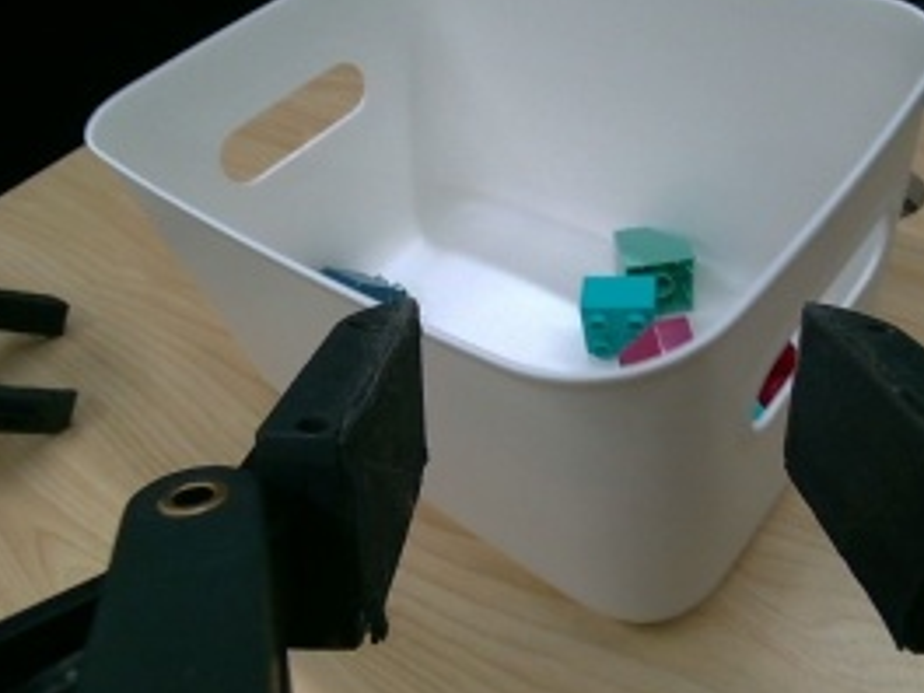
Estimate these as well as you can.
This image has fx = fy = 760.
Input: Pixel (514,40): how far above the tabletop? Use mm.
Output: 108
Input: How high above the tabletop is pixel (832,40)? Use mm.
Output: 132
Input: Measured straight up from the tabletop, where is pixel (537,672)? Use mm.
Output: 0
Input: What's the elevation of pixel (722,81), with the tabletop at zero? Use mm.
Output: 109
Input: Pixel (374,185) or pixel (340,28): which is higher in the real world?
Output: pixel (340,28)
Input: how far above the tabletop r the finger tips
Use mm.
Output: 178
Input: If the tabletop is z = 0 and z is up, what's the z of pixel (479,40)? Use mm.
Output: 105
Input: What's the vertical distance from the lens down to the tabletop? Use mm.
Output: 264
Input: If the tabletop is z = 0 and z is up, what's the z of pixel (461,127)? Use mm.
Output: 59
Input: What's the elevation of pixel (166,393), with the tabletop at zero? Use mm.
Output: 0
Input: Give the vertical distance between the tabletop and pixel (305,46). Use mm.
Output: 128
